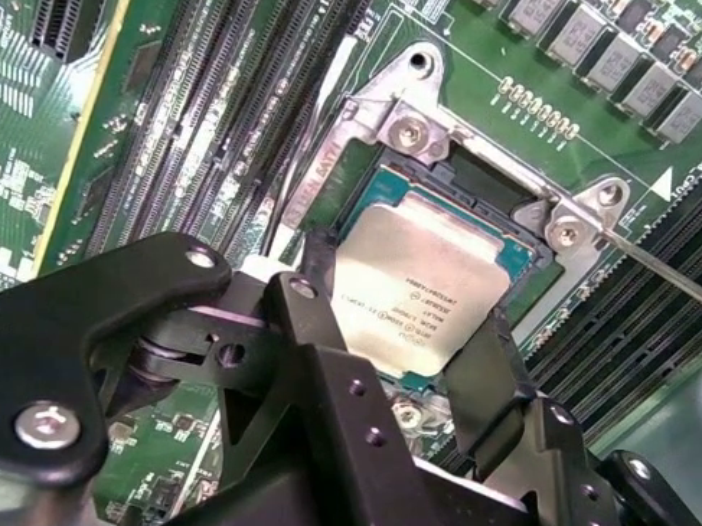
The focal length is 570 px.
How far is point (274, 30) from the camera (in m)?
0.118
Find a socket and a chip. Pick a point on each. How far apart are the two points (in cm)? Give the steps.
Socket: at (330, 183), depth ≈ 13.6 cm
Chip: at (431, 275), depth ≈ 14.1 cm
Offset in the image plane ≈ 3.3 cm
Depth offset = 14.1 − 13.6 = 0.5 cm
Total distance = √(offset in the image plane² + depth offset²) = √(3.3² + 0.5²) = 3.3 cm
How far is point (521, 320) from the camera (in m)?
0.158
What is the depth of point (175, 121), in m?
0.128
